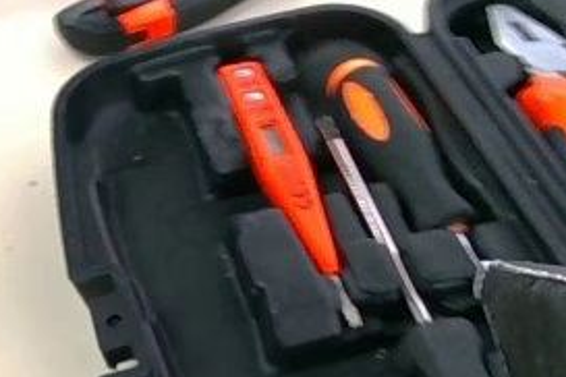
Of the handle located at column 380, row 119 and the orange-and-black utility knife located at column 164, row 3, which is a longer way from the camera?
the orange-and-black utility knife
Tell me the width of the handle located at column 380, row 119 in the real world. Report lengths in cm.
2.7 centimeters
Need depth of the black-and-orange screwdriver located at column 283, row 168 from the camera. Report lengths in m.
0.276 meters
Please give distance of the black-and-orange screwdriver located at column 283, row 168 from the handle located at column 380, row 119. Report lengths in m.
0.040 meters
